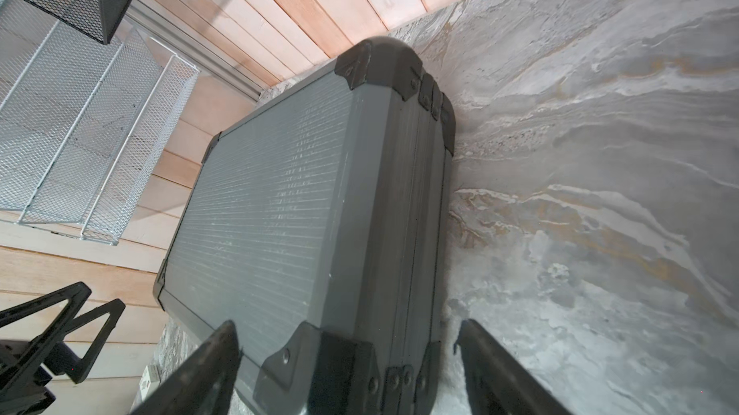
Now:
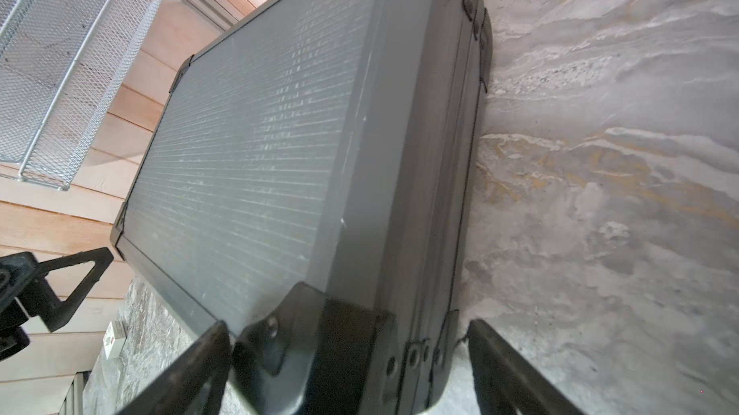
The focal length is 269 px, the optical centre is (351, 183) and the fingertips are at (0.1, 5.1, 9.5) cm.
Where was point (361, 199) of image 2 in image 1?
[342, 260]
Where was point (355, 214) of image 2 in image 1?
[339, 270]
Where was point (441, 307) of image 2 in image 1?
[421, 340]
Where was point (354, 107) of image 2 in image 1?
[337, 191]
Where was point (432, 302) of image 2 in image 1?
[409, 336]
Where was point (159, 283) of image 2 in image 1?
[198, 329]
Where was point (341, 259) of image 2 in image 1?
[329, 303]
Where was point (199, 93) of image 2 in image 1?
[227, 166]
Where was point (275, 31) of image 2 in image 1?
[284, 122]
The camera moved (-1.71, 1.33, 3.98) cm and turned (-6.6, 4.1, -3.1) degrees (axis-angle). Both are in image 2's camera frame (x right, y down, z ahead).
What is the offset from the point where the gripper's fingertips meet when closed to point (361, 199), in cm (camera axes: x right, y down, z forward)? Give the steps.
Same point in image 1: (342, 260)
Lens distortion: small
With the camera's turn undone = (342, 260) rotated by (6.6, -4.1, 3.1) degrees = (320, 227)
Shift in x = 320 - 361 = -41 px
Pixels from centre = 320 - 351 = -31 px
Depth = (focal length * move right - pixels from centre * move ahead) / shift = (269 * (-1.71) - (-31) * 3.98) / (-41) = (-459.99 - (-123.38)) / (-41) = -336.61 / (-41) = 8.2 cm
Right of the camera = (x - centre x) * depth / focal length = (361 - 351) * 8.2 / 269 = 0.3 cm
Down from the camera = (y - centre y) * depth / focal length = (199 - 183) * 8.2 / 269 = 0.5 cm
From the fingertips = (right, down, depth) - fingertips = (0.3, 0.5, 8.2) - (0.1, 5.1, 9.5) = (0.2, -4.6, -1.3) cm
Would the fingertips close on that exact spot? no
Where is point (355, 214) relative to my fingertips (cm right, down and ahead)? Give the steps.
Same point in image 1: (339, 270)
Lens distortion: small
With the camera's turn undone = (339, 270) rotated by (6.6, -4.1, 3.1) degrees = (316, 236)
Shift in x = 316 - 355 = -39 px
Pixels from centre = 316 - 351 = -35 px
Depth = (focal length * move right - pixels from centre * move ahead) / shift = (269 * (-1.71) - (-35) * 3.98) / (-39) = (-459.99 - (-139.3)) / (-39) = -320.69 / (-39) = 8.2 cm
Right of the camera = (x - centre x) * depth / focal length = (355 - 351) * 8.2 / 269 = 0.1 cm
Down from the camera = (y - centre y) * depth / focal length = (214 - 183) * 8.2 / 269 = 0.9 cm
From the fingertips = (right, down, depth) - fingertips = (0.1, 0.9, 8.2) - (0.1, 5.1, 9.5) = (0.0, -4.2, -1.3) cm
Would the fingertips close on that exact spot? no
